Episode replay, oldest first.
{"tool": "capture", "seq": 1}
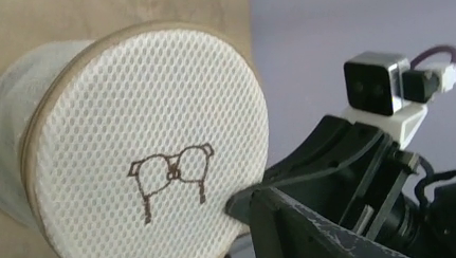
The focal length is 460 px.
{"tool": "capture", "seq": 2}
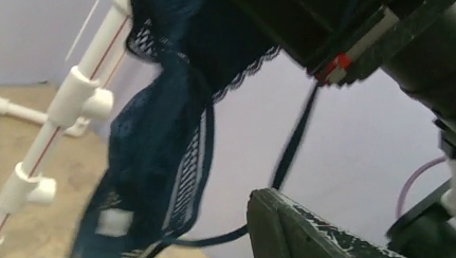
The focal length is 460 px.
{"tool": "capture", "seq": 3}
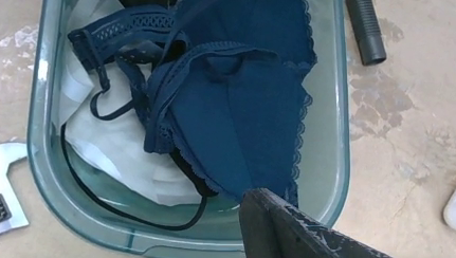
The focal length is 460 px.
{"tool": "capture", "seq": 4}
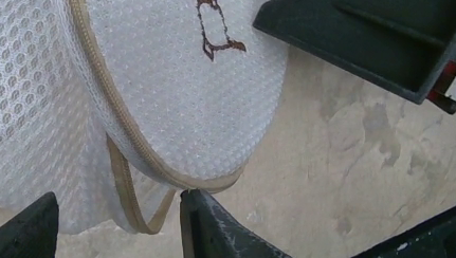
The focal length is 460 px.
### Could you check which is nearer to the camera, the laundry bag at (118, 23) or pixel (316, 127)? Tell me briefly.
Should be the laundry bag at (118, 23).

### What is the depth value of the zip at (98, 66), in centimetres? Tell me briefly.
The camera is 13.2 centimeters from the zip at (98, 66).

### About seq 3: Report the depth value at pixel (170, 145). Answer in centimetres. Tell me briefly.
Its depth is about 32.7 centimeters.

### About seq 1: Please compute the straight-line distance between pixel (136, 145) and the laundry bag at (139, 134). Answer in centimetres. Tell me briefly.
Roughly 0.6 centimeters.

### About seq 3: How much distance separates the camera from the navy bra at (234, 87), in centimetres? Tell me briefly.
The navy bra at (234, 87) sits about 36.6 centimeters away.

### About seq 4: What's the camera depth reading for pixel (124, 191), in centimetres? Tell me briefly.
About 15.9 centimeters from the camera.

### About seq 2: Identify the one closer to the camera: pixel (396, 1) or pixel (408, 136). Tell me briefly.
Going with pixel (396, 1).

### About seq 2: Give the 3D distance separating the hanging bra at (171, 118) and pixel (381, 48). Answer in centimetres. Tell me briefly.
Around 10.9 centimeters.

